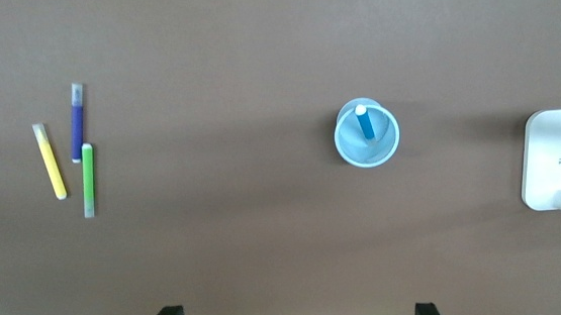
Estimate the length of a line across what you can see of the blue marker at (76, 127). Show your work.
Actual size ~ 13.1 cm
Opposite edges: (76, 84), (76, 163)
Size in the image = 163 - 84 = 79 px
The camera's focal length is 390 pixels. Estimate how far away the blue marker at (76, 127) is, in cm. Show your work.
Depth = focal length * actual size / size in the image = 390 * 13.1 / 79 = 64.7 cm
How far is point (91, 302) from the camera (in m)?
0.740
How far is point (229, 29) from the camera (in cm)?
60.3
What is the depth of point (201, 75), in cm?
62.2
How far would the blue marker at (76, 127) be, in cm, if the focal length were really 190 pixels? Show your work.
Depth = focal length * actual size / size in the image = 190 * 13.1 / 79 = 31.5 cm
